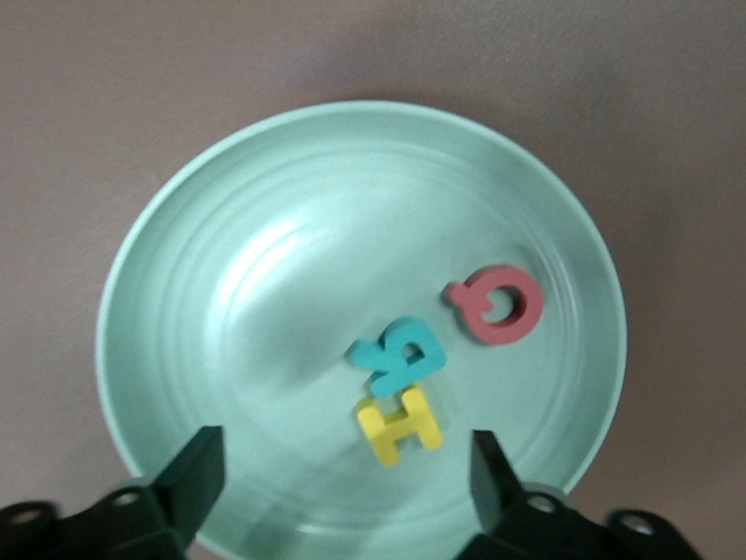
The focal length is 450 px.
The green plate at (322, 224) sits 17.8cm from the camera.
The lateral offset of the green plate from the gripper fingertips is 1.1cm to the left.
